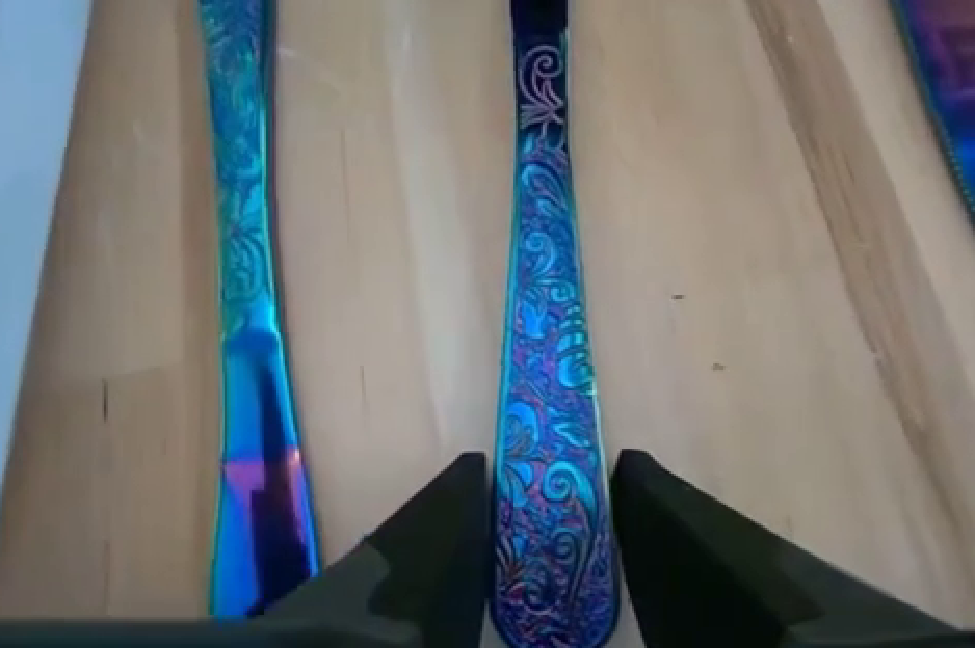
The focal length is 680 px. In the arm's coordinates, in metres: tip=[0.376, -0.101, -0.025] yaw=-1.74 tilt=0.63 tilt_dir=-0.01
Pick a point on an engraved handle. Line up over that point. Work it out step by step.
Engraved handle: pixel (547, 416)
Where the gripper would land: (558, 485)
Error right in the picture ≈ -0.001 m
Error up in the picture ≈ 0.009 m
Picture right, in the arm's axes = (cos(yaw), sin(yaw)) = (cos(-1.74), sin(-1.74)) = (-0.168, -0.986)
Picture up, in the arm's axes = (-sin(yaw), cos(yaw)) = (0.986, -0.168)
Move = error right × picture right + error up × picture up = -0.001 × (-0.168, -0.986) + 0.009 × (0.986, -0.168) = (0.009, -0.001) m
Goal = tip + move = (0.376, -0.101) + (0.009, -0.001) = (0.385, -0.102) m
Distance to move = √(0.009² + (-0.001)²) = 0.009 m
Lined up before the move (within 0.02 m)? 0.009 < 0.02, so yes
